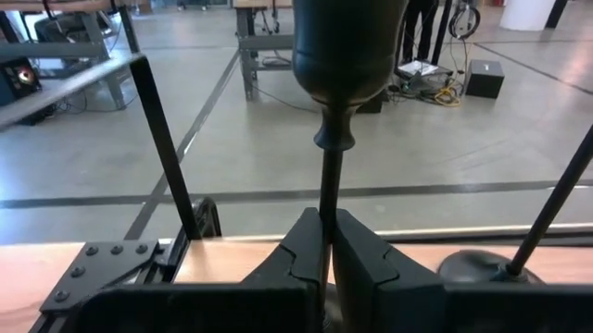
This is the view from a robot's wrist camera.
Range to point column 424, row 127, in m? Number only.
2.15
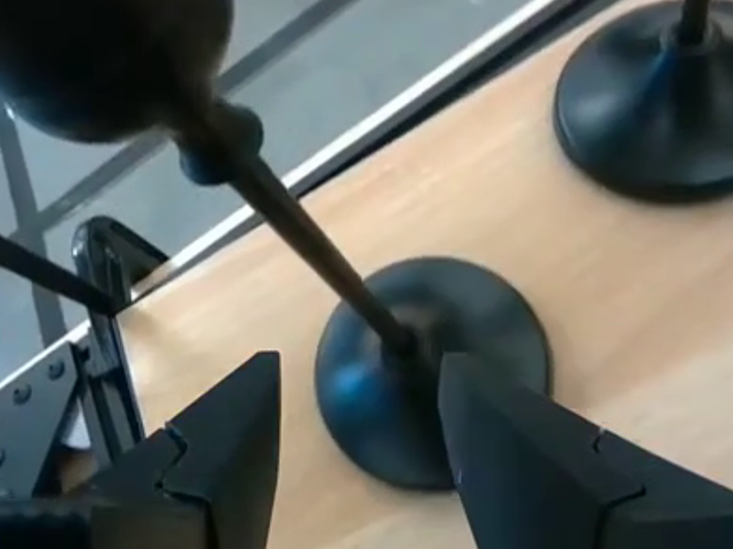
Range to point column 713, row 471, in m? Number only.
0.15
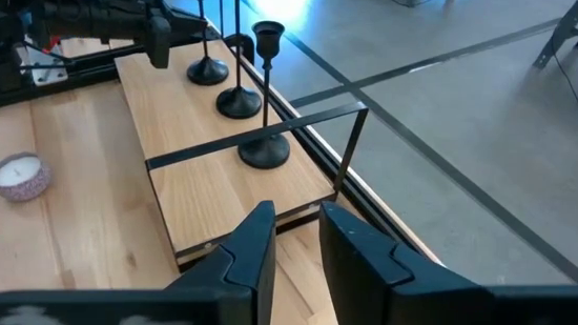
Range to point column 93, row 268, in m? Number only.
0.36
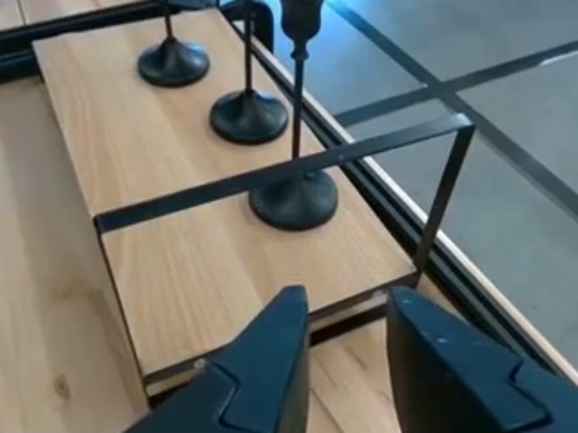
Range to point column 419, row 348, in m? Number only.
0.08
